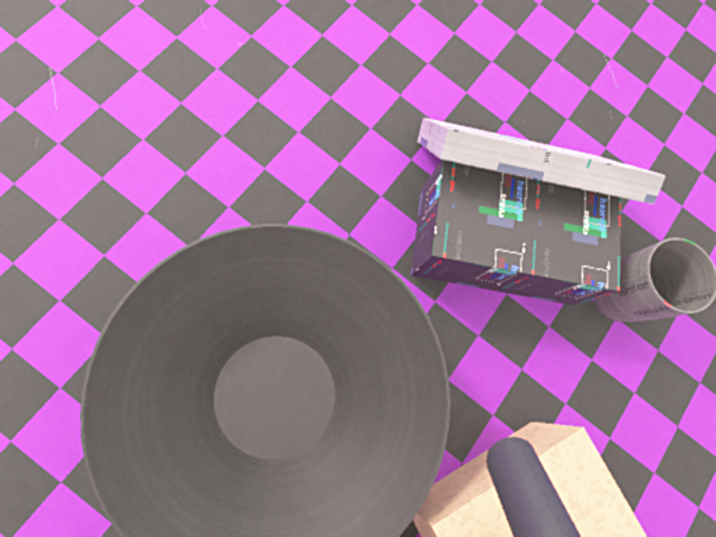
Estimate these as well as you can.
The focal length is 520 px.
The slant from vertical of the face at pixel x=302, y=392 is 90 deg.
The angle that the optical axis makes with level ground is 74 deg.
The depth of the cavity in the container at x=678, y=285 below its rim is 52 mm.
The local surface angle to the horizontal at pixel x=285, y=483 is 43 deg.
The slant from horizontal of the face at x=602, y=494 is 0 deg.
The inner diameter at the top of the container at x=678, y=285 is 43 mm.
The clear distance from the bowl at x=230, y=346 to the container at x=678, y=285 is 130 mm.
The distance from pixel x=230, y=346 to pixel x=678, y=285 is 282 mm.
